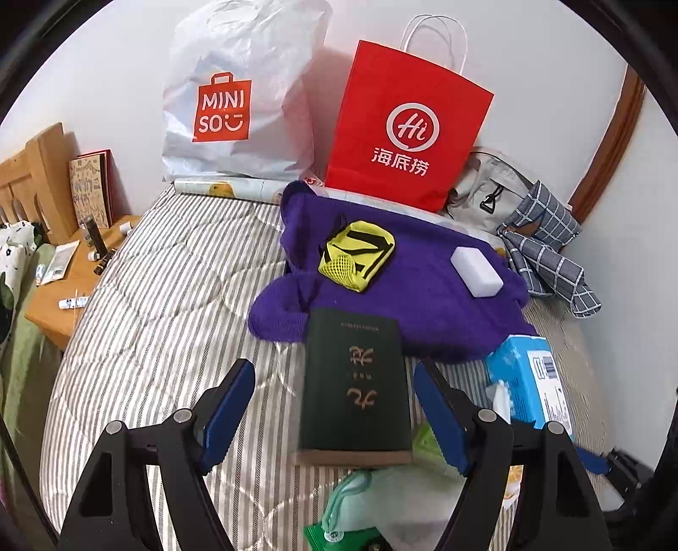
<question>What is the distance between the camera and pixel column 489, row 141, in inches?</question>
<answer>18.1 inches.</answer>
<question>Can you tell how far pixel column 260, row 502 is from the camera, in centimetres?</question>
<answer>13.8 centimetres.</answer>
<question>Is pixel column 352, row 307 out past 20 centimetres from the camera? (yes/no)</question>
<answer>Yes.</answer>
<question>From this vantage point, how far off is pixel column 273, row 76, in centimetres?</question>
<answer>25.6 centimetres.</answer>
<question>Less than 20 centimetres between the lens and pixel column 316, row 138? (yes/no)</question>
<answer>No.</answer>
